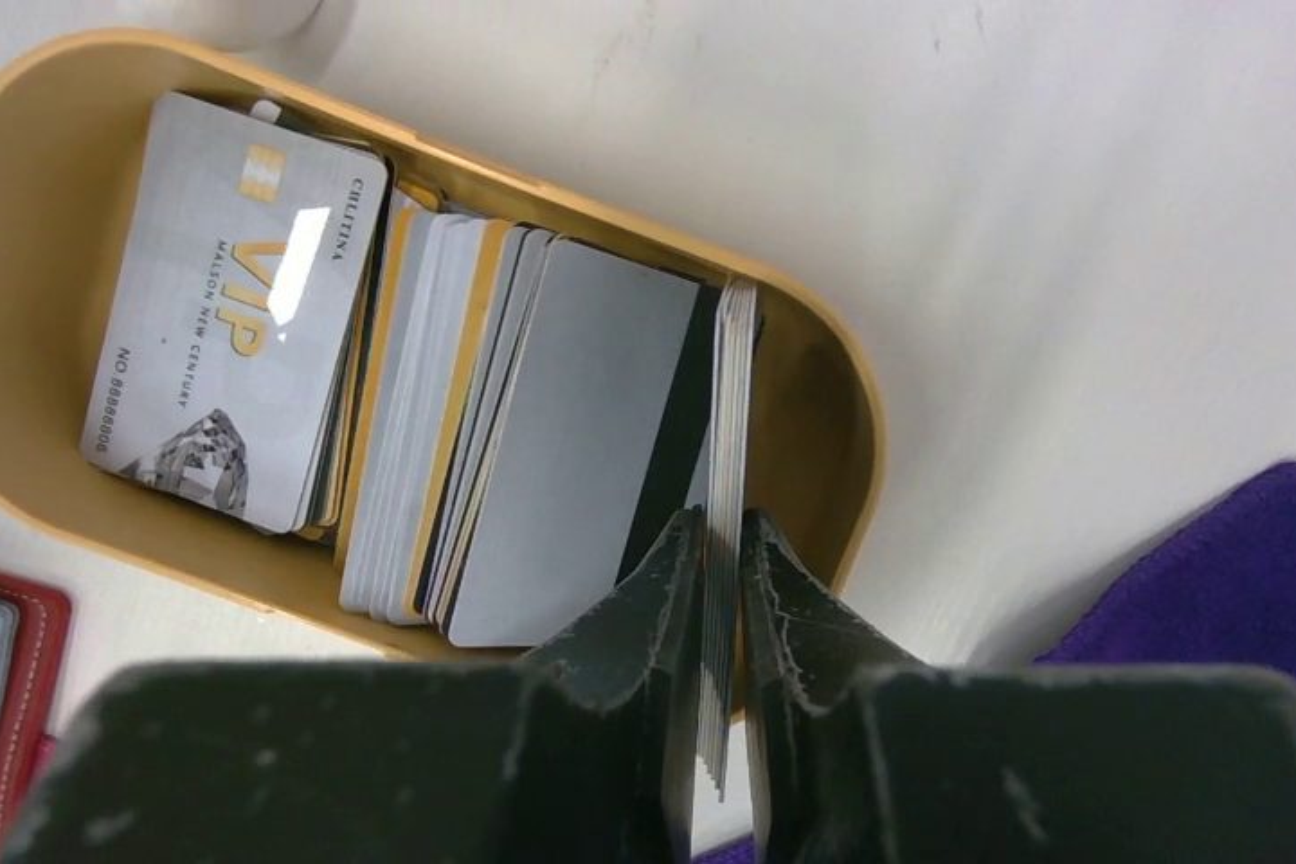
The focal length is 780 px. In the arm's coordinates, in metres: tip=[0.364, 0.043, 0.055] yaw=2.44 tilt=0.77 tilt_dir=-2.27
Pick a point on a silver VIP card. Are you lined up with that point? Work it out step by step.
Silver VIP card: at (252, 225)
Where the gripper would land if lowered vertically: (720, 522)
Gap right in the picture ≈ -0.103 m
Gap up in the picture ≈ 0.060 m
Picture right, in the arm's axes = (cos(yaw), sin(yaw)) = (cos(2.44), sin(2.44)) = (-0.764, 0.645)
Picture up, in the arm's axes = (-sin(yaw), cos(yaw)) = (-0.645, -0.764)
Move = gap right × picture right + gap up × picture up = -0.103 × (-0.764, 0.645) + 0.060 × (-0.645, -0.764) = (0.040, -0.112) m
Goal = tip + move = (0.364, 0.043) + (0.040, -0.112) = (0.404, -0.069) m
Length of the move = √(0.040² + (-0.112)²) = 0.119 m
Lined up (within 0.02 m)? 0.119 ≥ 0.02, so no
